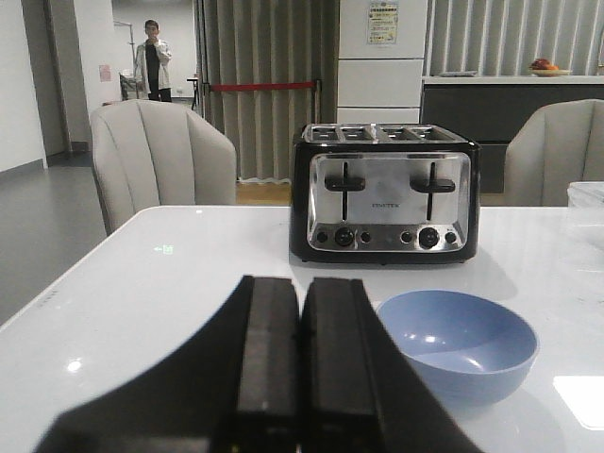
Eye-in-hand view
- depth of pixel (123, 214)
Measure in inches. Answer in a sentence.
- Along the camera's viewing axis, pixel (123, 214) is 56.9 inches out.
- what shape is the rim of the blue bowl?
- round, looks oval from this angle
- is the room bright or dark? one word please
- bright
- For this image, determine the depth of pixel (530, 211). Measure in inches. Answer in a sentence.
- In camera coordinates, pixel (530, 211) has a depth of 35.4 inches.
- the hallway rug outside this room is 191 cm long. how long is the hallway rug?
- the hallway rug is 191 cm long.
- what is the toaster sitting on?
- the toaster is sitting on a white table.
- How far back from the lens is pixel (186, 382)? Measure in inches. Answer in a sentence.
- Relative to the camera, pixel (186, 382) sits at a depth of 2.8 inches.
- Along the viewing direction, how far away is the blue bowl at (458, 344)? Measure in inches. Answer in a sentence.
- The blue bowl at (458, 344) sits 17.8 inches from the camera.
